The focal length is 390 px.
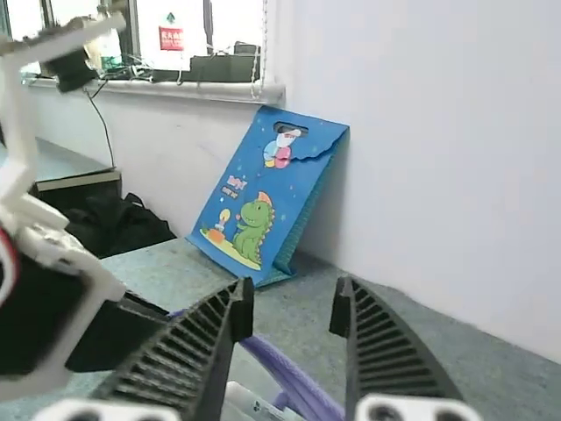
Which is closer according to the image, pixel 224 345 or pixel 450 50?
pixel 224 345

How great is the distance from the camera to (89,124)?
3.957 feet

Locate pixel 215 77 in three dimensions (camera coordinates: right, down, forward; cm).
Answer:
(-13.6, -24.4, 72.4)

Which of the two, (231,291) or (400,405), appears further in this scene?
(231,291)

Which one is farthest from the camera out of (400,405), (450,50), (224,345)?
(450,50)

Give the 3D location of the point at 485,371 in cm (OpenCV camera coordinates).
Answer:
(19.6, 16.0, 39.7)

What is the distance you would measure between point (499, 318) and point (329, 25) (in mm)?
425

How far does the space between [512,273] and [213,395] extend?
0.426 meters

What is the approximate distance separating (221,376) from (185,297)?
1.439 feet

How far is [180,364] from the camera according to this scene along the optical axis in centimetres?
8.7

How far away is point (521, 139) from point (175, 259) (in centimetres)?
48.7

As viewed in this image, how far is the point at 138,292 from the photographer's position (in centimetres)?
52.3

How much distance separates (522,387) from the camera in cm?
37.7

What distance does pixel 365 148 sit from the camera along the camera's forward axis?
1.736ft

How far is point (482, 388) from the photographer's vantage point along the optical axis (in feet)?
1.234

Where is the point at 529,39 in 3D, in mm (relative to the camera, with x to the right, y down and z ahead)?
(230, -165, 379)

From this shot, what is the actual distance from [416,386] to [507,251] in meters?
0.405

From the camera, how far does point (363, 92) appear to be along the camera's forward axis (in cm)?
51.7

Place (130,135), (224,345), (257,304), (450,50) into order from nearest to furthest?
(224,345), (450,50), (257,304), (130,135)

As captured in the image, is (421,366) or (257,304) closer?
(421,366)

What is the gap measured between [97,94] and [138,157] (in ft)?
0.895

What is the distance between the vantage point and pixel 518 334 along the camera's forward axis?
434 millimetres

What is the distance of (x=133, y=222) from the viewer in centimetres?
89.3
